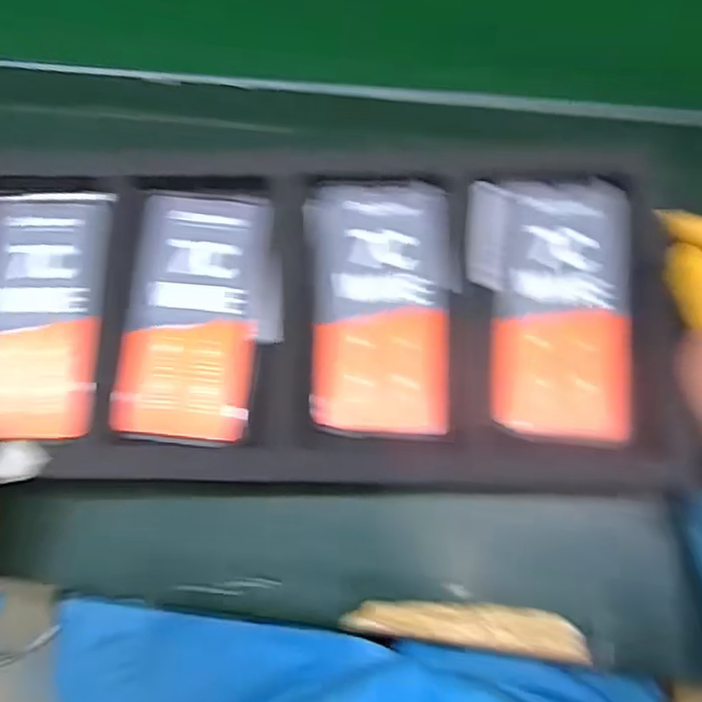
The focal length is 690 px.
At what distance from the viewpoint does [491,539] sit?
0.491 meters

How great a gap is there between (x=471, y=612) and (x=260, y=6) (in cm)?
71.4

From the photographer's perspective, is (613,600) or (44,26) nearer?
(613,600)

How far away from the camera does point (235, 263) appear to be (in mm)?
455

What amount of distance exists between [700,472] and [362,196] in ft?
0.873

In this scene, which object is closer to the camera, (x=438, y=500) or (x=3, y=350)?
(x=3, y=350)

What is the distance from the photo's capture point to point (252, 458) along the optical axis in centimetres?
43.5

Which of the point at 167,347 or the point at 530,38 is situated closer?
the point at 167,347

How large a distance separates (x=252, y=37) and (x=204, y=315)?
52.8 centimetres

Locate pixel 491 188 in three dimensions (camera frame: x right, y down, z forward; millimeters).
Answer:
(94, -109, 467)

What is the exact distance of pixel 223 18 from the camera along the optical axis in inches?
32.21

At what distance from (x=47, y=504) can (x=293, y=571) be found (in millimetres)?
169

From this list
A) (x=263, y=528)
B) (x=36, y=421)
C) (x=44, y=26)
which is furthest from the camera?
(x=44, y=26)

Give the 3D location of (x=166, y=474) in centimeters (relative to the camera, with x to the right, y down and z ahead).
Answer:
(-11.6, 7.8, 43.4)

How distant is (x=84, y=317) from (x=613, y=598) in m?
0.390

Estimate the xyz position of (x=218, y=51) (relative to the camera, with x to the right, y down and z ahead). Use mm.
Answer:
(-162, -367, 830)

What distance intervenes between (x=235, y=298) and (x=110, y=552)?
189mm

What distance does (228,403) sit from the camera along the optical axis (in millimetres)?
439

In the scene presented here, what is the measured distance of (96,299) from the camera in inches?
17.78

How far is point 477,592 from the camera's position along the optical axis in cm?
48.6

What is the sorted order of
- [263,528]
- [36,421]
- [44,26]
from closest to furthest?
[36,421] → [263,528] → [44,26]

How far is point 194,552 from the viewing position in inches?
18.57

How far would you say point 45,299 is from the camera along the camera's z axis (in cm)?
45.2
